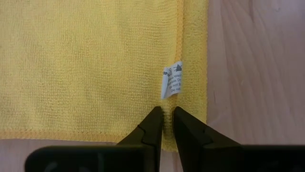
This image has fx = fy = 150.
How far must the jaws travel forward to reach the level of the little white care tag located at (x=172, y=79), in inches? 0.4
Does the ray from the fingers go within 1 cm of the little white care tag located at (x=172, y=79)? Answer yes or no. no
